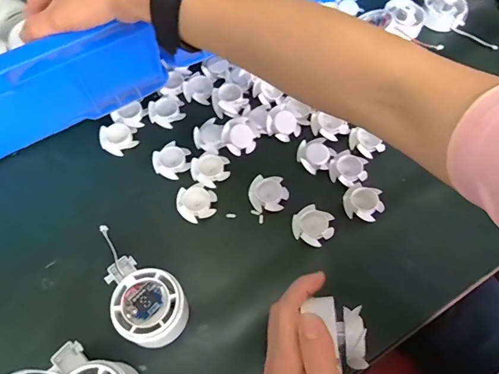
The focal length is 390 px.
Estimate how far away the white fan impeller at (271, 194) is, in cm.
40.8
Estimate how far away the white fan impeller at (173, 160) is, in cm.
42.2
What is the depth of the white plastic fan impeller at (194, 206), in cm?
40.0
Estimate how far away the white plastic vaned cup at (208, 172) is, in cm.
41.7
